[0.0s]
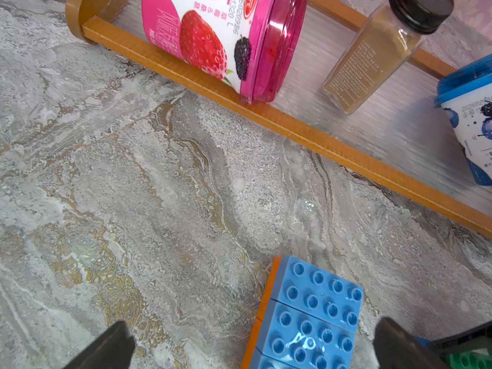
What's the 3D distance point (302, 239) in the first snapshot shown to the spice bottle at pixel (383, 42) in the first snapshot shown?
~16.3 cm
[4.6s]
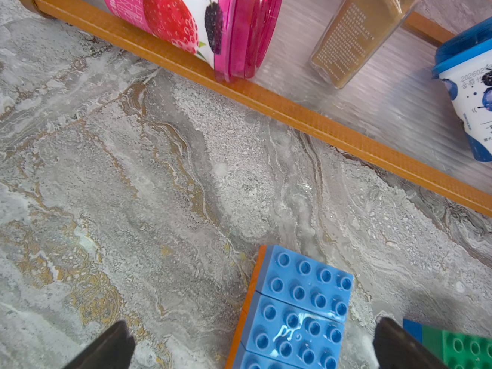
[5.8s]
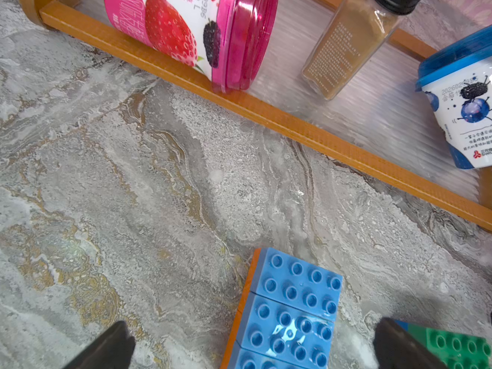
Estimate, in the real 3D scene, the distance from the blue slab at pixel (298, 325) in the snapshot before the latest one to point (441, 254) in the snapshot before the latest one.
It's about 18.3 cm.
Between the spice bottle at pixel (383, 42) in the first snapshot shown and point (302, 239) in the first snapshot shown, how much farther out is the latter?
4.0 cm more distance.
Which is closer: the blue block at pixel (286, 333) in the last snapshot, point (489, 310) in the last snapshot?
The blue block at pixel (286, 333) in the last snapshot is the nearer one.
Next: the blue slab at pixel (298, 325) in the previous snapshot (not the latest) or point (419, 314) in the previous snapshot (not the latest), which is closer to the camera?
The blue slab at pixel (298, 325) in the previous snapshot (not the latest).
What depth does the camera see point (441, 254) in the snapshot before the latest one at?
Estimated at 24.4 cm.
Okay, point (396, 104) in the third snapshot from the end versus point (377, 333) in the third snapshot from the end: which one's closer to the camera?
It's point (377, 333) in the third snapshot from the end.
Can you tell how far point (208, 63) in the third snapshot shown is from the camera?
Close to 18.3 cm.
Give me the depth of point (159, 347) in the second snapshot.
17.8 cm, roughly.
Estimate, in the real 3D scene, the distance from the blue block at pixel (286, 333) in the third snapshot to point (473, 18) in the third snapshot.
About 52.6 cm apart.
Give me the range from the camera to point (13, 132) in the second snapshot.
Close to 19.0 cm.
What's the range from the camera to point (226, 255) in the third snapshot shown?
Roughly 21.1 cm.
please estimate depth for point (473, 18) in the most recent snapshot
Roughly 39.0 cm from the viewpoint.
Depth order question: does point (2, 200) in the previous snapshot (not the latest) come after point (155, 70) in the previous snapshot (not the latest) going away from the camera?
no
